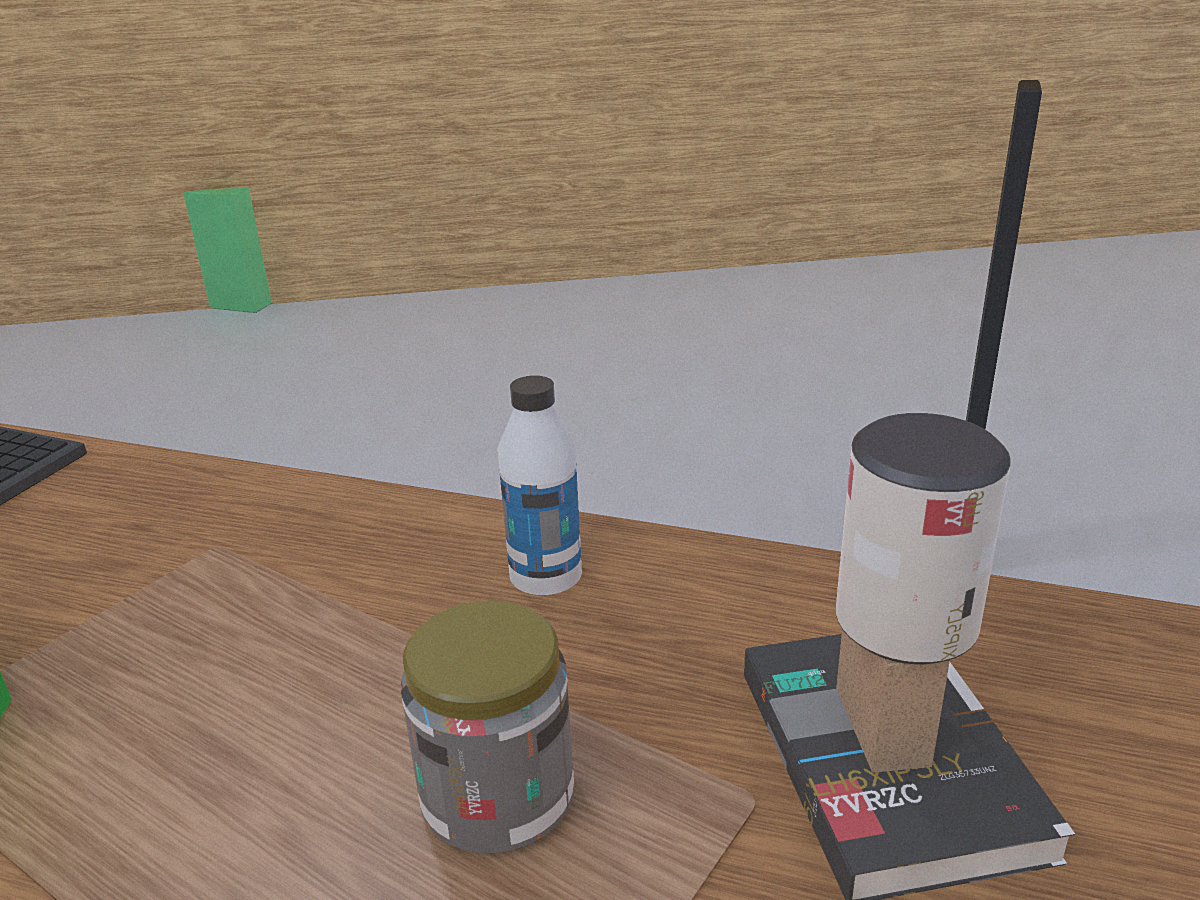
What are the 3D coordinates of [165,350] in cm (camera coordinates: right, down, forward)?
(-126.0, -28.9, 295.8)

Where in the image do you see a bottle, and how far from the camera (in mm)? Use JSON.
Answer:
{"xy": [539, 492], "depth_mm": 703}

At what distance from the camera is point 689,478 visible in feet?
7.282

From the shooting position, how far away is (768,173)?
328.7 centimetres

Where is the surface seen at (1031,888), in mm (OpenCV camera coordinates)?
(219, 222, 516)

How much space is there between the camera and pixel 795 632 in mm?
698

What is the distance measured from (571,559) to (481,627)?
0.209m

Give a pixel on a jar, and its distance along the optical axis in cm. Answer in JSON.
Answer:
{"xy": [488, 725], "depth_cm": 49.8}

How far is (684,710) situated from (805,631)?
0.115 metres

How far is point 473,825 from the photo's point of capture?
1.730 feet

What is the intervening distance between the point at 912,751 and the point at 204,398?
2.448 meters

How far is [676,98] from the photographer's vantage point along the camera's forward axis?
10.284ft

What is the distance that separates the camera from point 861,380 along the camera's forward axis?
2620 millimetres

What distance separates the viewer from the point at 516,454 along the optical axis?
0.695m

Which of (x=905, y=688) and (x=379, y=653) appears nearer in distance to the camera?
(x=905, y=688)

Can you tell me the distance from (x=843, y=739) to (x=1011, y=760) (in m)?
0.090

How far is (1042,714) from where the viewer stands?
62.2 cm
